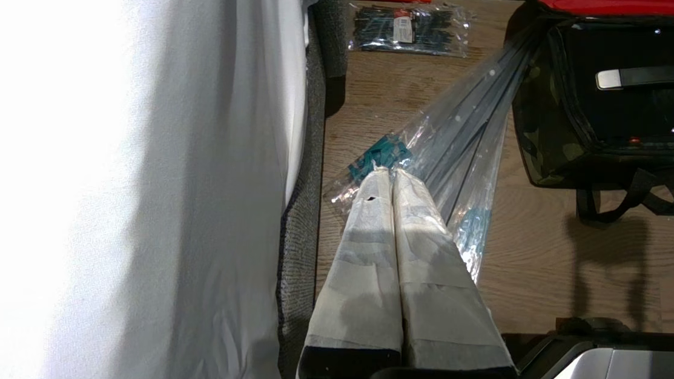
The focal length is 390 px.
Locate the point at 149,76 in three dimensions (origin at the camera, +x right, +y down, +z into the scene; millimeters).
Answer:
(-66, -40, 143)

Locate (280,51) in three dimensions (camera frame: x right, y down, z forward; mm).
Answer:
(-41, -99, 290)

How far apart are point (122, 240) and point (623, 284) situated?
0.759 metres

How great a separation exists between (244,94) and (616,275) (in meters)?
0.698

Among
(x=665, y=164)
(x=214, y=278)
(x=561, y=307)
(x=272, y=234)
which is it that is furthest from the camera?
(x=561, y=307)

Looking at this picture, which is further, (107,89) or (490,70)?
(490,70)

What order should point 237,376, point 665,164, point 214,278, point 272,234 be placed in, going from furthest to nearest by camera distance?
point 665,164
point 272,234
point 237,376
point 214,278

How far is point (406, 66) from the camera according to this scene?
2.409 ft

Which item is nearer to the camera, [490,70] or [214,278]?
[214,278]

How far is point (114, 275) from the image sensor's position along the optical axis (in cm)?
13.4

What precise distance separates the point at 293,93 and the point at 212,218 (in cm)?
15.7

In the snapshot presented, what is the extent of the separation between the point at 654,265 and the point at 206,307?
75.4 centimetres

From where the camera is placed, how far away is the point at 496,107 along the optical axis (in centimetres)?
67.8

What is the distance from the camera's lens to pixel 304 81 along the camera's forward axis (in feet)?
1.010

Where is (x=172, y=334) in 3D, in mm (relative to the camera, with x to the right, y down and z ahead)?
(-64, 57, 154)

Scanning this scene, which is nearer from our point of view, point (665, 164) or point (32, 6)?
point (32, 6)

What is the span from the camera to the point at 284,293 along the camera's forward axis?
1.158 feet

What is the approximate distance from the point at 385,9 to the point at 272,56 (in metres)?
0.555

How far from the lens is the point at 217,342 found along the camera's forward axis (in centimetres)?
19.7

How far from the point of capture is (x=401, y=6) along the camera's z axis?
29.46 inches

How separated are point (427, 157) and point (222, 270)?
503 millimetres

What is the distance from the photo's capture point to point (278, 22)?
0.927 ft

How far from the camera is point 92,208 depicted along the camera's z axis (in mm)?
132
